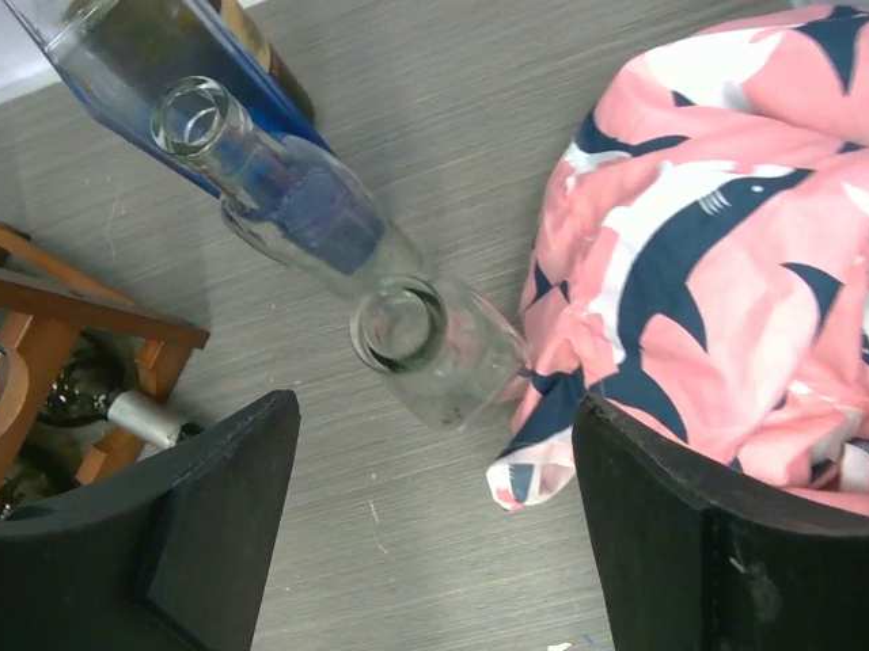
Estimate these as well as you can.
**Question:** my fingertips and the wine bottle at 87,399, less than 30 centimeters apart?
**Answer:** No.

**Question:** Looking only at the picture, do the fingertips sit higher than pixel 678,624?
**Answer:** Yes.

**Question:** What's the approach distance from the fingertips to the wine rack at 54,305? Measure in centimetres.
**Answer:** 13.7 centimeters.

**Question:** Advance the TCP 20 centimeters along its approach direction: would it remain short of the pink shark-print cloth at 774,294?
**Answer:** No.

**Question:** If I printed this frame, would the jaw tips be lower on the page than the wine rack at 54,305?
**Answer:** Yes.

